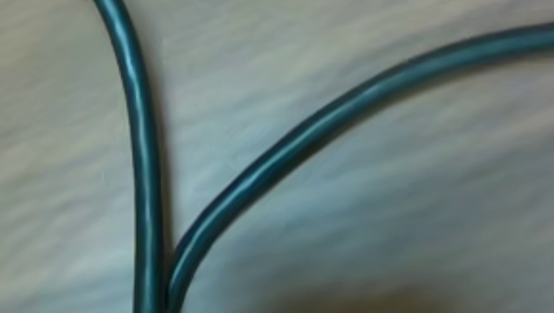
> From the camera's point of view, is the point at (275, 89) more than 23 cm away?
No
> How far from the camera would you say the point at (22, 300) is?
10.3 cm
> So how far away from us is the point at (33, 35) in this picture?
11.5 cm
